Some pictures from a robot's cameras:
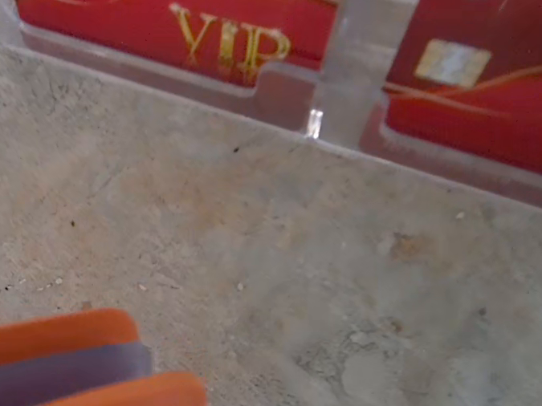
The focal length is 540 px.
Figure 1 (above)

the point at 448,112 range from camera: 142 millimeters.
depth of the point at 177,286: 159 millimeters.
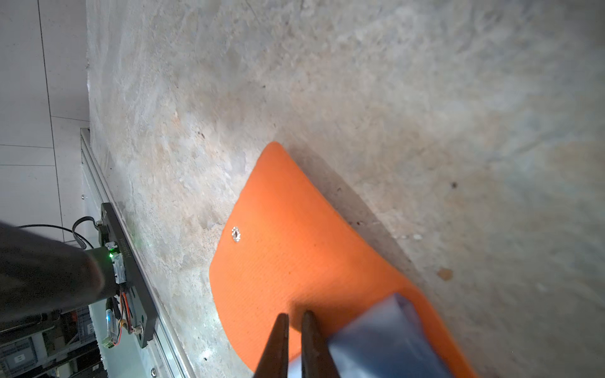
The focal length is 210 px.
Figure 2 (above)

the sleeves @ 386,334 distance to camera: 65 millimeters.
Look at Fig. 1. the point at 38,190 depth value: 165 millimeters.
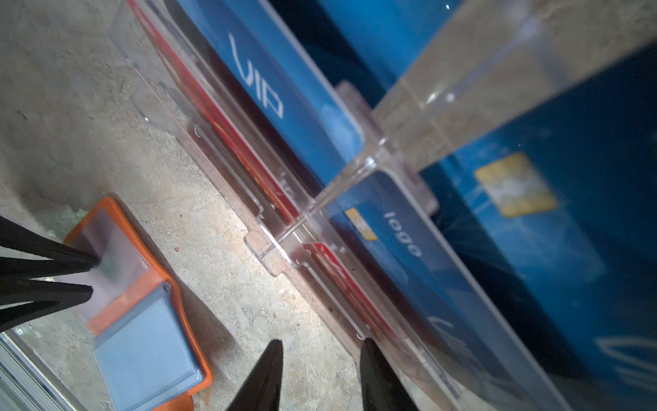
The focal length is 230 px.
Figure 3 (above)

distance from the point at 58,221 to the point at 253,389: 230 millimeters.
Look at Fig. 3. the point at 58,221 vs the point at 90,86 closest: The point at 90,86.
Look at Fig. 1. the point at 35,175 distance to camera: 165 millimeters.
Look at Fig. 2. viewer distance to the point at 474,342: 61 millimeters.
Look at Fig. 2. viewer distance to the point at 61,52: 351 millimeters.
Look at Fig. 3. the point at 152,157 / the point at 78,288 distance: 100 millimeters.
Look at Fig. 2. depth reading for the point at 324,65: 81 millimeters.
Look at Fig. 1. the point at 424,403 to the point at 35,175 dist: 126 millimeters.
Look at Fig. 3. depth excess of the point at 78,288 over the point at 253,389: 92 millimeters.
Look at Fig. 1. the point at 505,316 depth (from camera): 155 millimeters.
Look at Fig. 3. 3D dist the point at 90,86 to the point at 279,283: 177 millimeters.
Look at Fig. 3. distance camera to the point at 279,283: 159 millimeters.
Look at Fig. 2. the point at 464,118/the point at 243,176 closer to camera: The point at 464,118.
